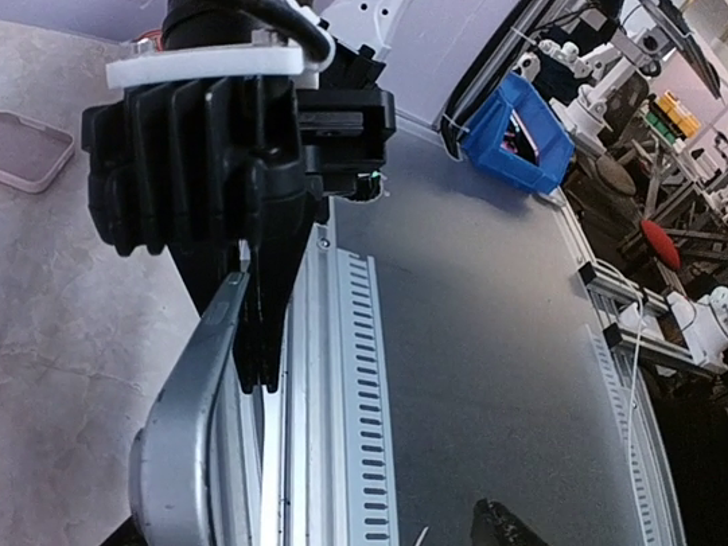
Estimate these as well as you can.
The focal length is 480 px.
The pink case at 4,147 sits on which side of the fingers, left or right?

left

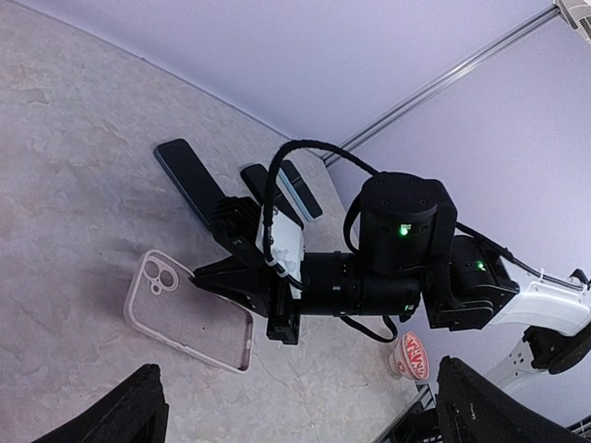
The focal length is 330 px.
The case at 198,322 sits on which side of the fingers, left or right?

left

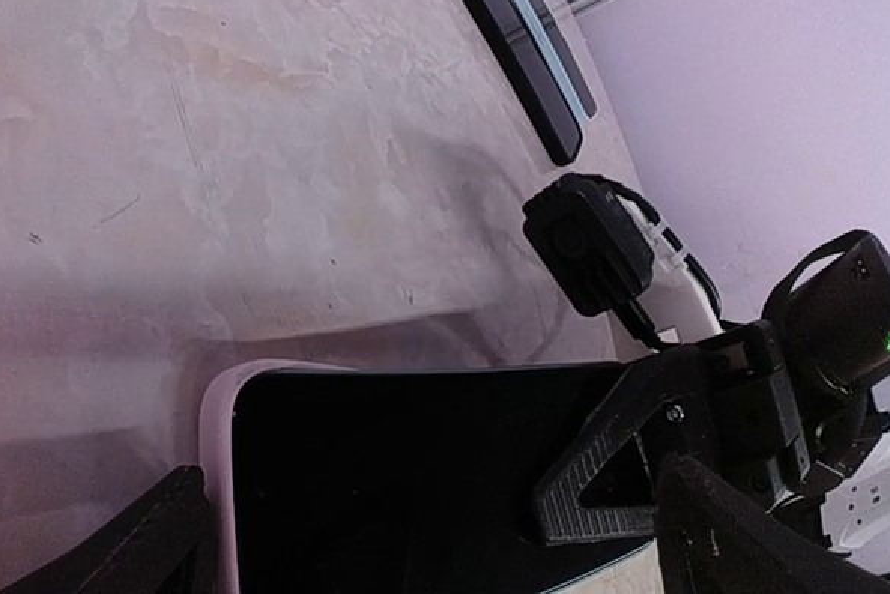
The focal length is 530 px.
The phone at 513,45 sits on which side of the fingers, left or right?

right

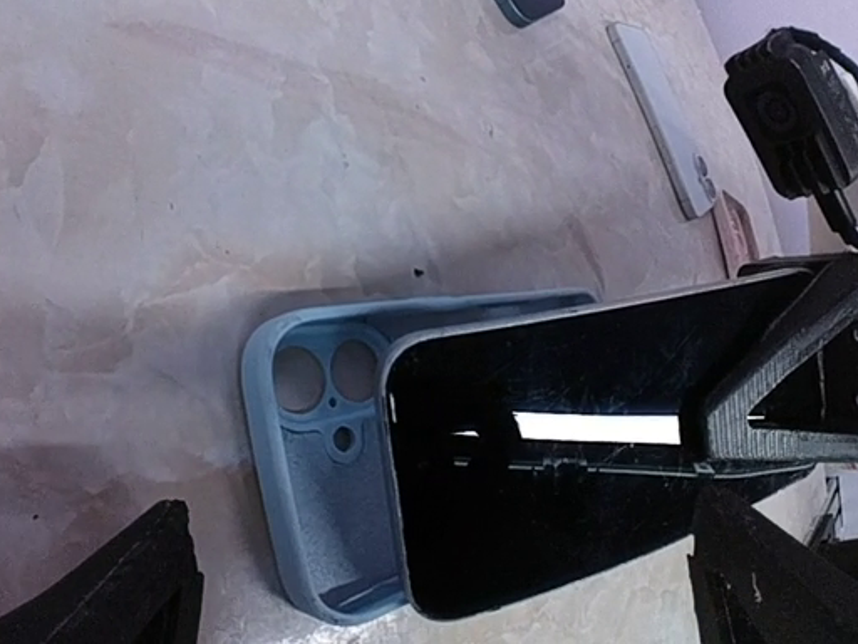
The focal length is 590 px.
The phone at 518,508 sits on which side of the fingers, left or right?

right

